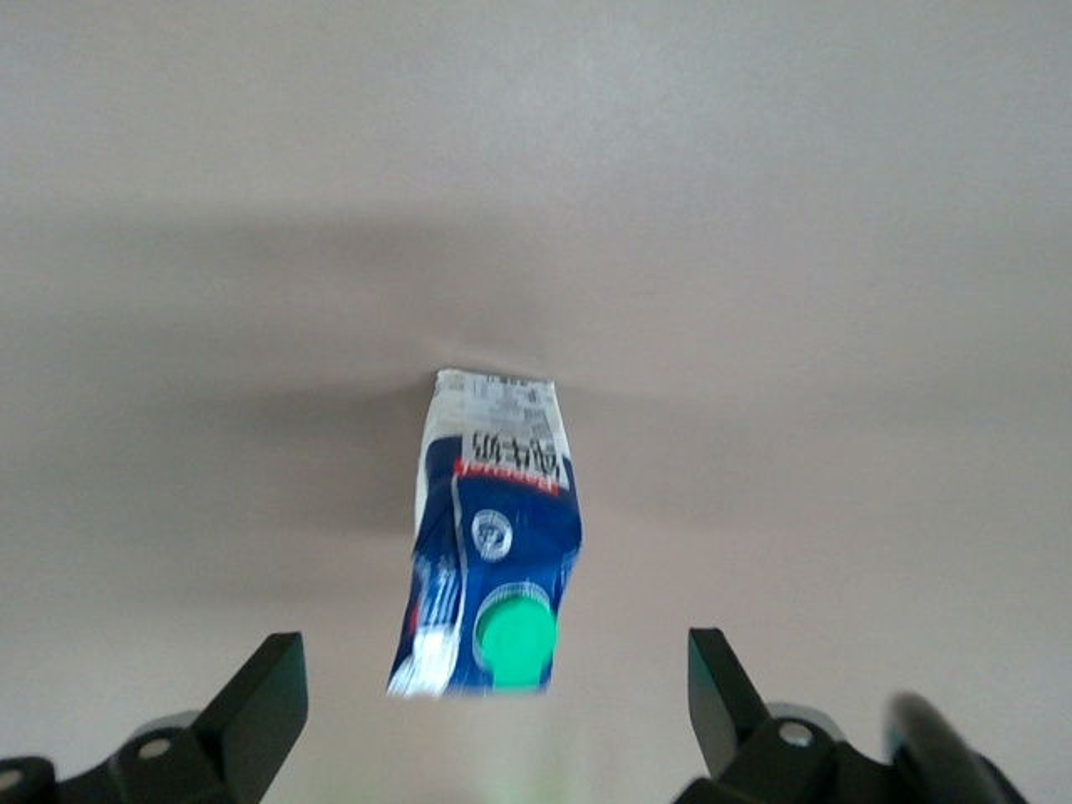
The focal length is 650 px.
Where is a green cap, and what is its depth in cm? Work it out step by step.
Pixel: (515, 628)
Opposite edges: (478, 641), (555, 641)
Size in pixels = 555 - 478 = 77 px
Physical size ≈ 3.0 cm
Depth = focal length · physical size / size in pixels = 650 · 3.0 / 77 = 25.3 cm
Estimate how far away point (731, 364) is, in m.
0.429
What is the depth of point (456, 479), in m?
0.270
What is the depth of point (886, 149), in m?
0.388
